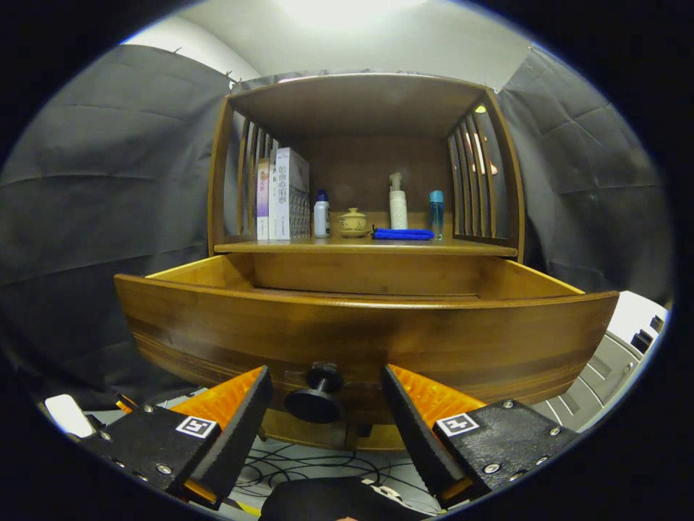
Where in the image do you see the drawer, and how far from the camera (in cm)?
[363, 339], 14.7 cm

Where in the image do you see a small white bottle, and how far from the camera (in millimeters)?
(322,215), 572 millimeters

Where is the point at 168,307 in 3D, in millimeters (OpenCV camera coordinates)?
(-165, 49, 171)

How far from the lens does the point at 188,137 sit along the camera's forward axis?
0.816 meters

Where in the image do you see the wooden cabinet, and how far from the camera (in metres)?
(363,108), 0.466 metres

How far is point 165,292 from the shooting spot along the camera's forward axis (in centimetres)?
16.7

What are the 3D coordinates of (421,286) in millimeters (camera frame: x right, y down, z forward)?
(149, 57, 455)

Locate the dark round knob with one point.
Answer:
(316, 396)

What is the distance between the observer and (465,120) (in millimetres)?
427

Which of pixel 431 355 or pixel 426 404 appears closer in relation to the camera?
pixel 426 404

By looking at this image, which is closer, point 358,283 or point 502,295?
point 502,295

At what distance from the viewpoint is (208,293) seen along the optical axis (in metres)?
0.158

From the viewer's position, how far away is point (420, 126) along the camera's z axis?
54.5cm

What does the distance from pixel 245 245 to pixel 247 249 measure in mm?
12

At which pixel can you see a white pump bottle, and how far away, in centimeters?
(397, 202), 59.0 centimeters

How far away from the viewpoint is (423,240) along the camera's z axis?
1.601ft

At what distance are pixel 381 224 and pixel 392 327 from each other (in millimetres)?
570

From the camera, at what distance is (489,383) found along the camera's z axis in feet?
0.467

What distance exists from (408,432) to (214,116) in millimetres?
1558

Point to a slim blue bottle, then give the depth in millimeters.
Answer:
[436,211], 574 millimeters

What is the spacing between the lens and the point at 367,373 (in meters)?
0.153

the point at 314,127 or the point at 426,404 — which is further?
the point at 314,127

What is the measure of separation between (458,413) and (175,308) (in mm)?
229
